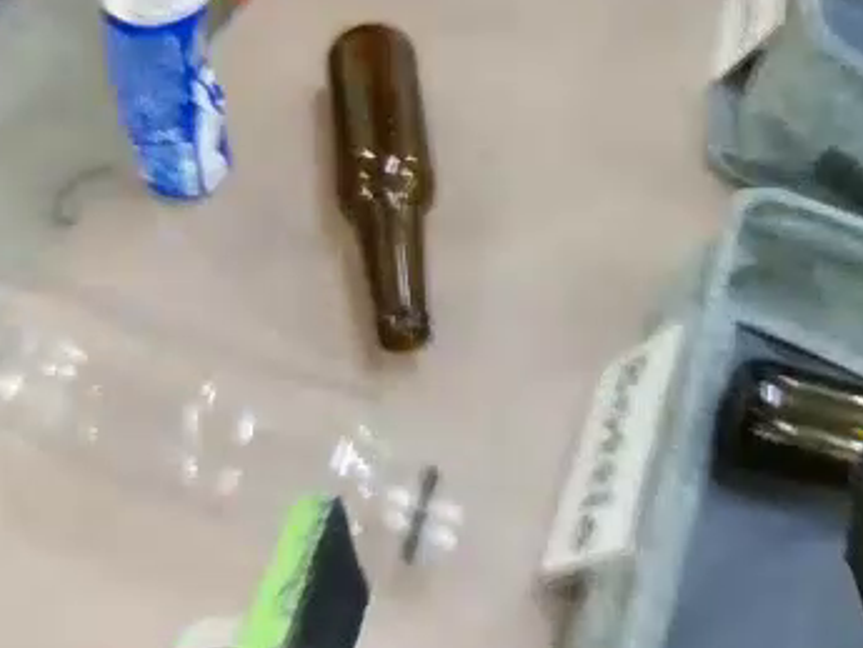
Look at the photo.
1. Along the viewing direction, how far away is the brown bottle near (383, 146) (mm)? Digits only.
450
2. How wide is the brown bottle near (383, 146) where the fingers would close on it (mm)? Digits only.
48
